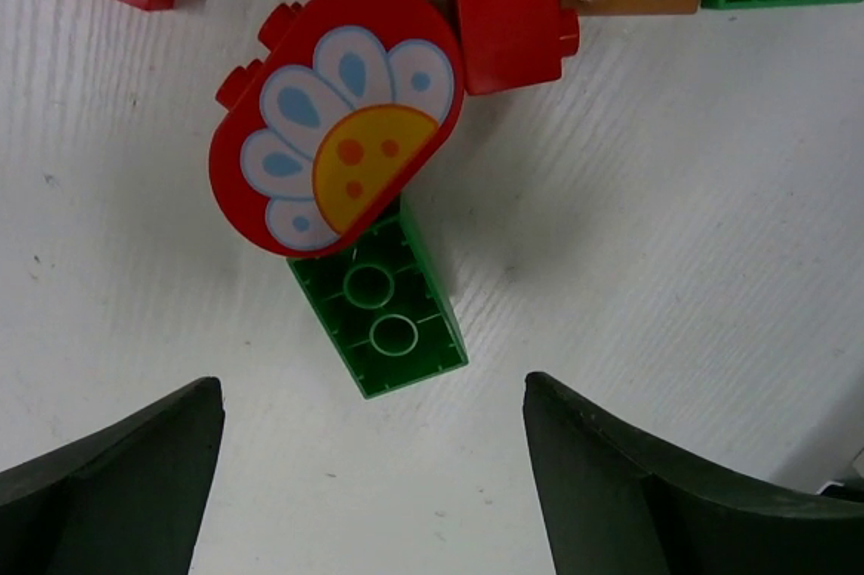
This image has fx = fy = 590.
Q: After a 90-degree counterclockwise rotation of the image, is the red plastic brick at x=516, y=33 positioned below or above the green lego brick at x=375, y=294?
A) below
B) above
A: B)
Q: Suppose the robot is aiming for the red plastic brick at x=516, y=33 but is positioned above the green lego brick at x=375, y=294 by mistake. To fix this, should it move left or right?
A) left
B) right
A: B)
